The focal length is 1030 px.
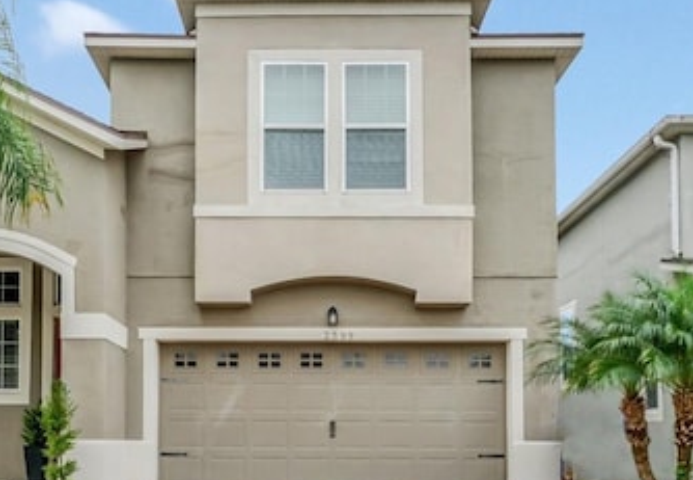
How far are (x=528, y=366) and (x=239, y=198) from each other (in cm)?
493

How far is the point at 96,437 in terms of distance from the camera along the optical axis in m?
13.5

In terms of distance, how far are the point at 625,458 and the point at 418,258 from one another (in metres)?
6.69

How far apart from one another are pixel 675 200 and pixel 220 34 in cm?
850

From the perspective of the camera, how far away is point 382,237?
15.0 metres

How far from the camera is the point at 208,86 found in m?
15.0

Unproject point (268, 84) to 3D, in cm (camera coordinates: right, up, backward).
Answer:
(-115, 229, -1510)

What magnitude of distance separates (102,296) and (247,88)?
372 centimetres

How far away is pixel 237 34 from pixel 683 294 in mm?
7221

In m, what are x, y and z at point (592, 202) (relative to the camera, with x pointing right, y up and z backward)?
(5.23, 0.80, -22.65)

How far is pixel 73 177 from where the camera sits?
13997 millimetres

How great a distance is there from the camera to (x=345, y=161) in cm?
1505

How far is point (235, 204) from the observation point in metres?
14.8

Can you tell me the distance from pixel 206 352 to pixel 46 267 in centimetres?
280

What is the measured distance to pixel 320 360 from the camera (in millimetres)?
15558

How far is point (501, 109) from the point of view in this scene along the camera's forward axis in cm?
1588

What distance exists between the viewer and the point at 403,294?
1537 cm

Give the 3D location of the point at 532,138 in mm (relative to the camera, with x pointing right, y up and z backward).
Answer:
(2778, 1533, -15851)
